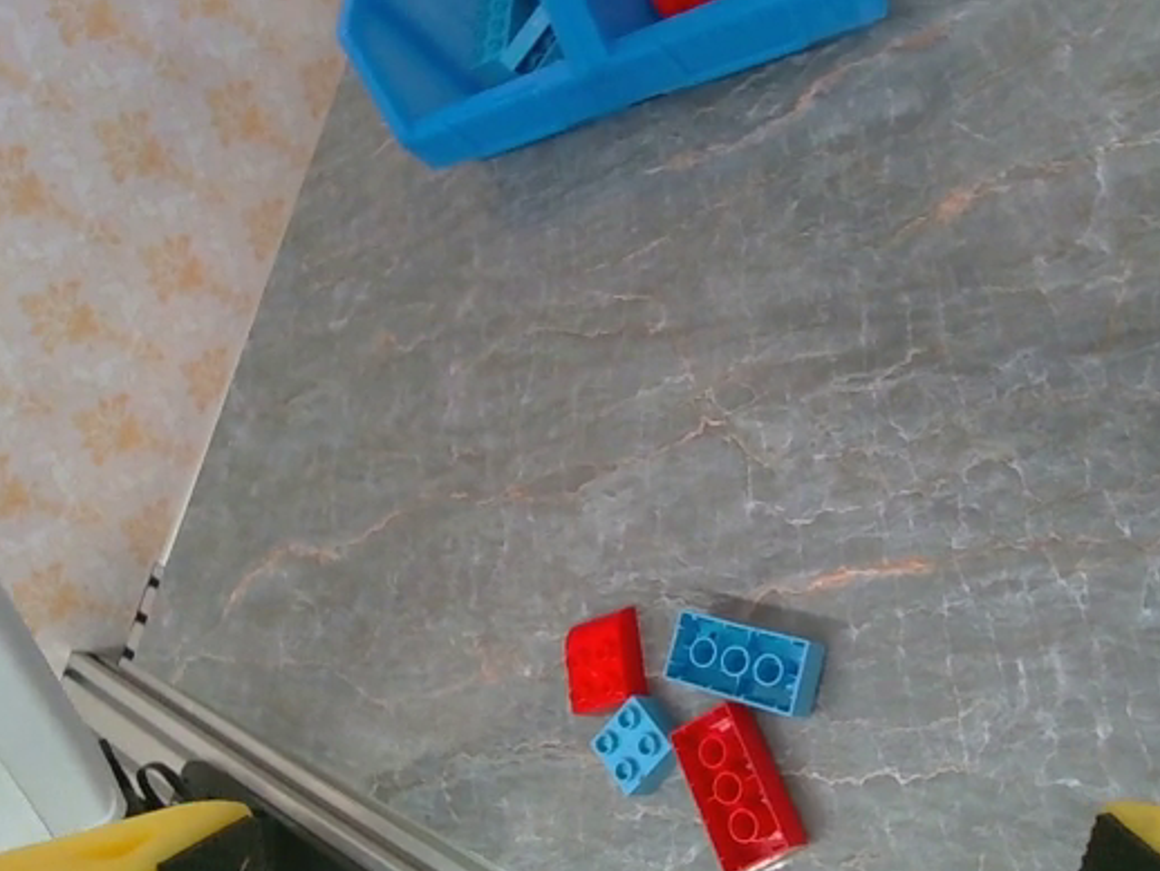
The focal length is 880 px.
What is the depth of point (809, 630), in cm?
38.2
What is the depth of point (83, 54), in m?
0.640
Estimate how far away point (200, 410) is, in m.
0.755
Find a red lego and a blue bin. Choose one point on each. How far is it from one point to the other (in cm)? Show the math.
Red lego: at (744, 809), depth ≈ 35.4 cm
Blue bin: at (406, 32), depth ≈ 53.9 cm
Gap across the image ≈ 46.1 cm
Depth gap = 53.9 - 35.4 = 18.5 cm
Straight-line distance = √(gap across the image² + depth gap²) = √(46.1² + 18.5²) = 49.7 cm
